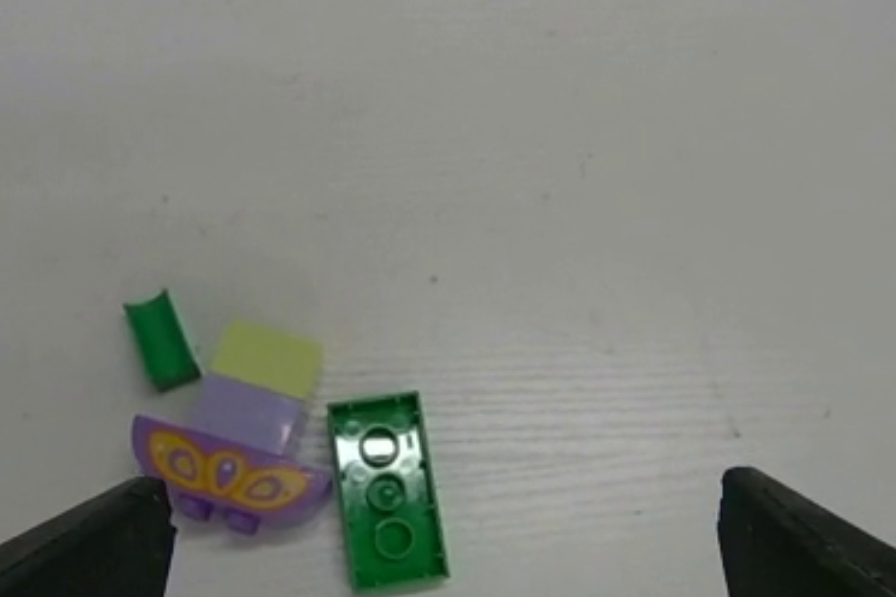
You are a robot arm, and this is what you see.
Is the green brick @ (266, 357) or the small green lego @ (393, 542) bigger in real life?
(1) the green brick
(2) the small green lego
-> 2
As the frame is displayed, does the green brick @ (266, 357) sit down or up from the small green lego @ (393, 542)?
(1) down
(2) up
-> 2
Would the green brick @ (266, 357) need to be nudged right or left to be horizontally centred in the image?
(1) right
(2) left
-> 1
